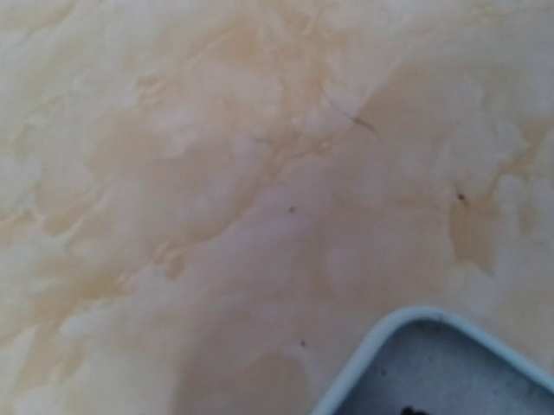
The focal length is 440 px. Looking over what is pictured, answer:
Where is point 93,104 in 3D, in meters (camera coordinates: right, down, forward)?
(-0.053, -0.031, 0.124)

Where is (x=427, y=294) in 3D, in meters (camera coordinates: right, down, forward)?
(0.038, 0.022, 0.106)

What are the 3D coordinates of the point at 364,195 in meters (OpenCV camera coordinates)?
(0.024, -0.003, 0.112)

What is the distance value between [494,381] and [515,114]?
0.072 m

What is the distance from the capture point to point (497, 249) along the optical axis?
106 mm

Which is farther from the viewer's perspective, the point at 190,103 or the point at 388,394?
the point at 190,103

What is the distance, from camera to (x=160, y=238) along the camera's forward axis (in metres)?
0.114

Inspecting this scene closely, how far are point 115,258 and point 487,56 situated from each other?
4.72 inches

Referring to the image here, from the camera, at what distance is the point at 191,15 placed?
0.128 metres

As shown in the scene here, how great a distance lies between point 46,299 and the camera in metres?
0.112

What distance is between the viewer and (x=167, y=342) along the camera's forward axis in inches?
4.24

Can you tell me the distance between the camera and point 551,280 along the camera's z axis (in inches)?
4.07

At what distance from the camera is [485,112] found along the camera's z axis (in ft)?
0.375

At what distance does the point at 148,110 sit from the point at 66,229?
41mm

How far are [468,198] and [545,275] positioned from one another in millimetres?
29

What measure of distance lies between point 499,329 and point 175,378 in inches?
3.25

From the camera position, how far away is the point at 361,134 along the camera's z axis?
0.116 metres

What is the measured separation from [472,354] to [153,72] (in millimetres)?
116

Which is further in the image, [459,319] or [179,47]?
[179,47]

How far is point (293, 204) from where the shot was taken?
11.3 centimetres
